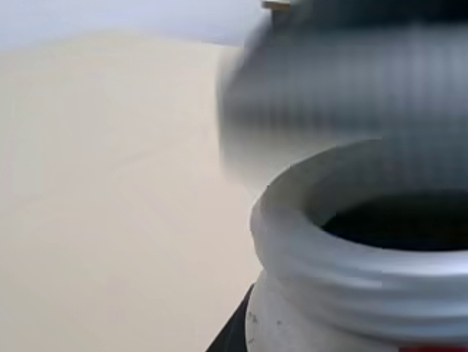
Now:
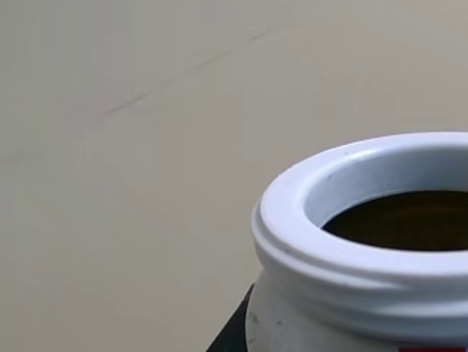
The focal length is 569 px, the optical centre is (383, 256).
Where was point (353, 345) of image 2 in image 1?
moved
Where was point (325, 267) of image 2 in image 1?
moved
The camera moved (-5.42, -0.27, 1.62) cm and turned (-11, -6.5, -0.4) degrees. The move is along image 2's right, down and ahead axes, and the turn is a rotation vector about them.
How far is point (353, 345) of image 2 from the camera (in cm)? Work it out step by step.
Match in image 1: it moved, so can't triangulate
Depth by eye ~ 7.3 cm
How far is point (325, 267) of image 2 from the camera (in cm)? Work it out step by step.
Match in image 1: it moved, so can't triangulate
Depth by eye ~ 7.2 cm
